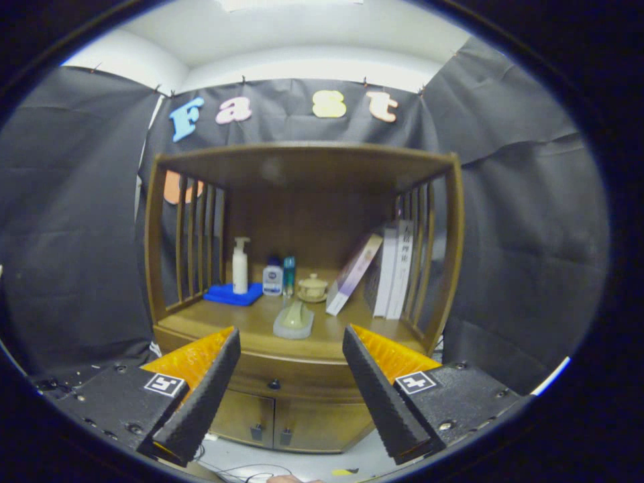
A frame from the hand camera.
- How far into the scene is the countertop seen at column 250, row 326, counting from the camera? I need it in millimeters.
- Around 408 mm.
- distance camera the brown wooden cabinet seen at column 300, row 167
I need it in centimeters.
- I'd estimate 40.3 cm.
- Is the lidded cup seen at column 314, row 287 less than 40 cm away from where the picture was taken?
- No.
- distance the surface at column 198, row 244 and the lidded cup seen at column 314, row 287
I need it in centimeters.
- Roughly 35.8 cm.
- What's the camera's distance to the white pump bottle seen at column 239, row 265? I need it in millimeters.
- It's about 583 mm away.
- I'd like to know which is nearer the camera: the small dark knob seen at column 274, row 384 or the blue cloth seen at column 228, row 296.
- It's the small dark knob.
